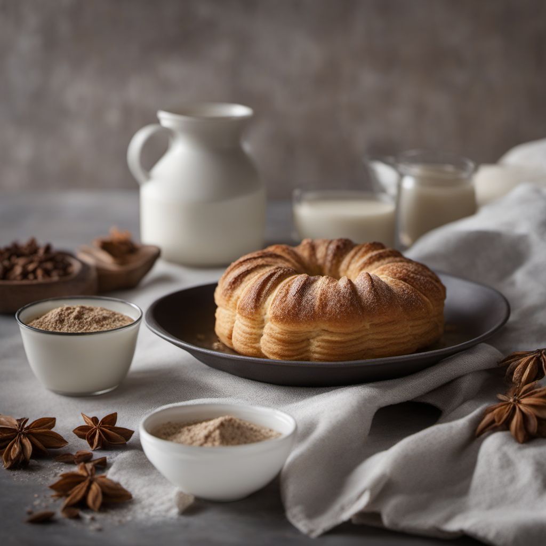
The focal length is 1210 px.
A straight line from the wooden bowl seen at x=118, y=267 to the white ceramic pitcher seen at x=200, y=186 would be 100 millimetres long.
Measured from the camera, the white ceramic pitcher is 989 millimetres away.
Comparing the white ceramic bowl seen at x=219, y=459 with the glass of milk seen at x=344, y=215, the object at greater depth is the glass of milk.
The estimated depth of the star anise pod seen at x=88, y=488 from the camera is 631 millimetres.
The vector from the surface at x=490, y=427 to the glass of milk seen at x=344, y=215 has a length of 373 millimetres.
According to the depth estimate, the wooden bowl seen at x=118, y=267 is 947 millimetres from the camera.
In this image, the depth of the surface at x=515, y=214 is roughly 953 millimetres.
